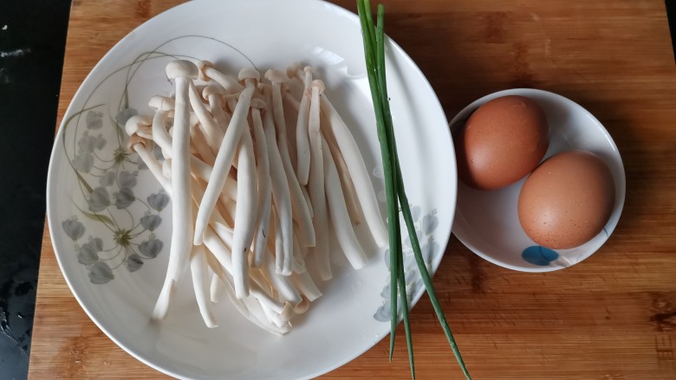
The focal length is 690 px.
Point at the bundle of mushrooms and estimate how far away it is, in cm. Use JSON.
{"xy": [255, 188], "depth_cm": 36.3}
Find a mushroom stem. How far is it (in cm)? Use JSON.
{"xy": [178, 185], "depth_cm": 36.1}
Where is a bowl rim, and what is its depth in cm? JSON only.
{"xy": [616, 181], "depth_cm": 38.5}
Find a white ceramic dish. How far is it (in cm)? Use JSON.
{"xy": [500, 206], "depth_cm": 39.6}
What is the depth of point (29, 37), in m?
0.521
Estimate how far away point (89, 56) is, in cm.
42.8
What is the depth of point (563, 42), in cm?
42.2
